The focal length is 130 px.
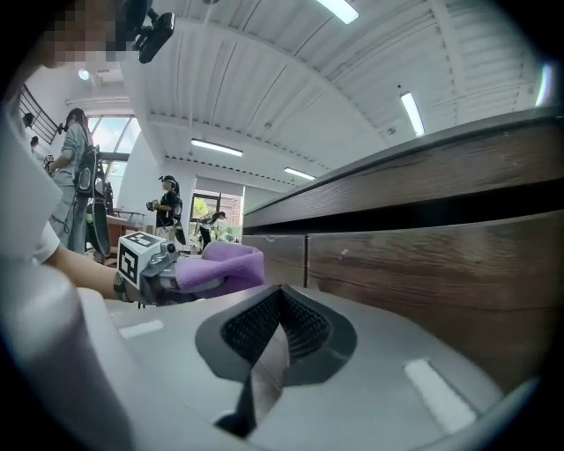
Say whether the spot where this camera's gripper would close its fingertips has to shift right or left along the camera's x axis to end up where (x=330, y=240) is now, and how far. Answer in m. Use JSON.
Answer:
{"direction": "right", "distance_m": 0.078}

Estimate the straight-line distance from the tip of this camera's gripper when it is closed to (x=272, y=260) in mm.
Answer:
215

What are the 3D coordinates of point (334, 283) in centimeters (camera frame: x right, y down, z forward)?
(7.5, 9.2, 16.9)

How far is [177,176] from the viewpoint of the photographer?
349.0 centimetres

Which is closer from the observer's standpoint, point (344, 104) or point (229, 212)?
point (344, 104)

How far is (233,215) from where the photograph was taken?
178.22 inches

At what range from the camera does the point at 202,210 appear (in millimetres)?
4013

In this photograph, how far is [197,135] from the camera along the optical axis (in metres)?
2.52

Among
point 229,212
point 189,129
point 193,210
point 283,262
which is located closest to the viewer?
point 283,262

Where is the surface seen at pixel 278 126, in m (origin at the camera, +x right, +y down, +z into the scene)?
(-0.066, -1.893, 2.440)

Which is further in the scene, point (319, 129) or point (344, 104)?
point (319, 129)

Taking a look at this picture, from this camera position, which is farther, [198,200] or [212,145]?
[198,200]

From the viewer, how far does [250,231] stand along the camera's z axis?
0.48m

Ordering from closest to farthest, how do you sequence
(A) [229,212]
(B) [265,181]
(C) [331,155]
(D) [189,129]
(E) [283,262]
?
(E) [283,262] → (D) [189,129] → (C) [331,155] → (A) [229,212] → (B) [265,181]

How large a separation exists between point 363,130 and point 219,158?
12.516 feet

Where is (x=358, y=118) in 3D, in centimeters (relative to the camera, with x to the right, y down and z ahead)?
(136.1, -176.2, 183.6)

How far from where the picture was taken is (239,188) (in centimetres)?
464.2

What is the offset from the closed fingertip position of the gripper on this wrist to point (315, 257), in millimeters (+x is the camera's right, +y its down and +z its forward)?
(62, 10, 98)

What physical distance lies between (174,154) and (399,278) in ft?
16.14

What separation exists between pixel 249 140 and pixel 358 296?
3303 millimetres

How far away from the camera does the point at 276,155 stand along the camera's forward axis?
320.8 centimetres

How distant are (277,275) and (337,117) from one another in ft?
9.58

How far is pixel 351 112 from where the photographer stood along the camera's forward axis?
1.74 m

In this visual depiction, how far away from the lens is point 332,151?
3149mm

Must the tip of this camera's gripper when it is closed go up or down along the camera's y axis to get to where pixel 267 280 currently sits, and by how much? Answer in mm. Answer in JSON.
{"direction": "down", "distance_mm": 110}

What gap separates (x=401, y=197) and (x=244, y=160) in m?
4.26
